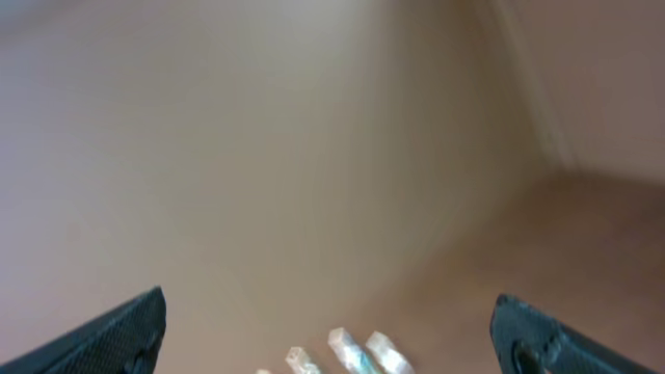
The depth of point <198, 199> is 61.8cm.
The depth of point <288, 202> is 65.3cm.
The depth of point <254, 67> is 58.9cm.
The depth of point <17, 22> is 50.5cm.
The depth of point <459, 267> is 65.4cm.
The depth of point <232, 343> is 69.3cm.
